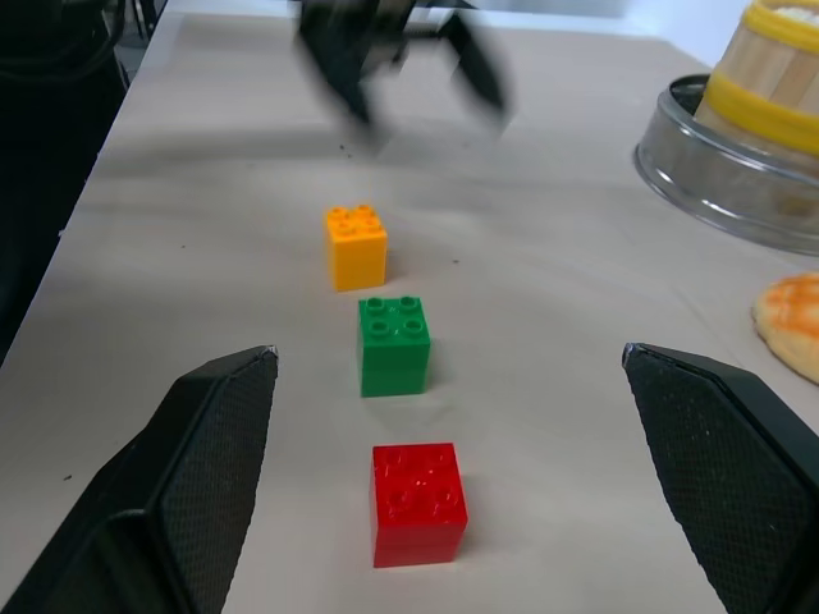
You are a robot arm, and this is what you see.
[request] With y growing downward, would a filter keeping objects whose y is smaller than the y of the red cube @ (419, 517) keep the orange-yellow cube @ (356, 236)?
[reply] yes
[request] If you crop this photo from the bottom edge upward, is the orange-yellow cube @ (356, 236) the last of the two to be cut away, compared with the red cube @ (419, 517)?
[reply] yes
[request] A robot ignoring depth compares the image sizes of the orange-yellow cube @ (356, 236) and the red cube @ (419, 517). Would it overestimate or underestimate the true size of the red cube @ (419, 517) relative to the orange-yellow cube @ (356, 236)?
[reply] overestimate
